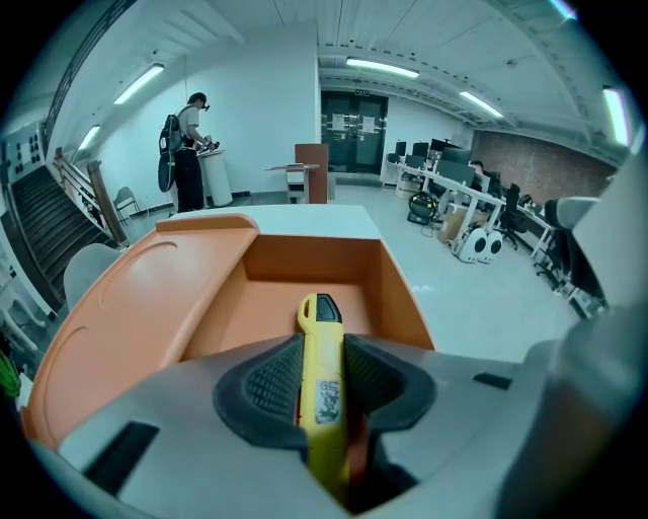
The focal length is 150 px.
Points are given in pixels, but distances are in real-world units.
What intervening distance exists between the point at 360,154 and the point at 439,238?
141.25 inches

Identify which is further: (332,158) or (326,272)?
(332,158)

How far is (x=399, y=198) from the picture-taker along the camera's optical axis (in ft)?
11.00

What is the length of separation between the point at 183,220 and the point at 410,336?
8.75 inches

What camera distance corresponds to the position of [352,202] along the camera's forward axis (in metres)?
2.92

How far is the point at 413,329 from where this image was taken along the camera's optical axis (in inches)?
3.46

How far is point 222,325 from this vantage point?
0.364 feet

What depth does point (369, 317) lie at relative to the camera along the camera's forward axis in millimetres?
141

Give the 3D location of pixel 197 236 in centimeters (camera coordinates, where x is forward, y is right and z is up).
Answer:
(11.5, -11.3, 2.1)

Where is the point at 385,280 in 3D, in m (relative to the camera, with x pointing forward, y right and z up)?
(0.131, 0.055, -0.018)

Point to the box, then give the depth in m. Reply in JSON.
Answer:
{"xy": [304, 269], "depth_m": 0.156}

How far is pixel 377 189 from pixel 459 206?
2.83 m

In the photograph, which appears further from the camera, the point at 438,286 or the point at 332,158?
the point at 332,158

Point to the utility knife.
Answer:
(321, 390)

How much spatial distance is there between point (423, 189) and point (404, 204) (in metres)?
0.67

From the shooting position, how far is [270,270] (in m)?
0.15

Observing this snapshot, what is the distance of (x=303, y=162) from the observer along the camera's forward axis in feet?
6.38

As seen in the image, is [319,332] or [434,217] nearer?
[319,332]

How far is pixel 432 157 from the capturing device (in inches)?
83.66
